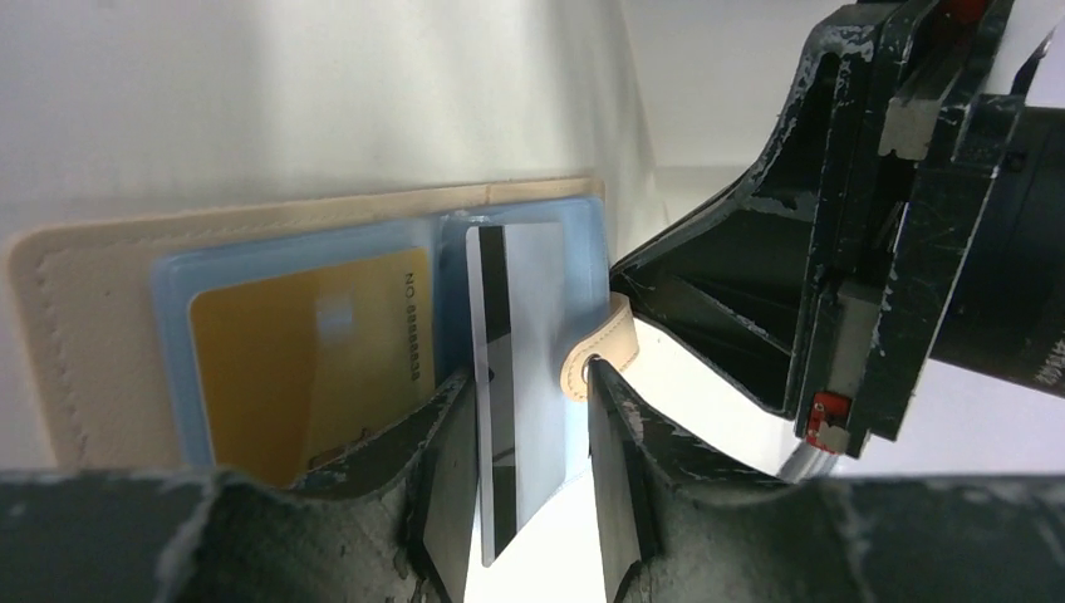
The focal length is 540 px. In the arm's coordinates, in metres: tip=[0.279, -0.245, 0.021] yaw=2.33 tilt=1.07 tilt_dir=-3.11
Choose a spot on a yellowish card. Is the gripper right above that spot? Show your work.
Yellowish card: pixel (312, 338)
Where the gripper would land: (518, 367)
Error right in the picture ≈ -0.057 m
Error up in the picture ≈ 0.018 m
Picture right, in the arm's axes = (cos(yaw), sin(yaw)) = (cos(2.33), sin(2.33)) = (-0.688, 0.725)
Picture up, in the arm's axes = (-sin(yaw), cos(yaw)) = (-0.725, -0.688)
Move = error right * picture right + error up * picture up = -0.057 * (-0.688, 0.725) + 0.018 * (-0.725, -0.688) = (0.026, -0.054) m
Goal = tip + move = (0.279, -0.245) + (0.026, -0.054) = (0.305, -0.299) m
Length of the move = sqrt(0.026^2 + (-0.054)^2) = 0.060 m
Lined up (within 0.02 m)? 0.060 >= 0.02, so no
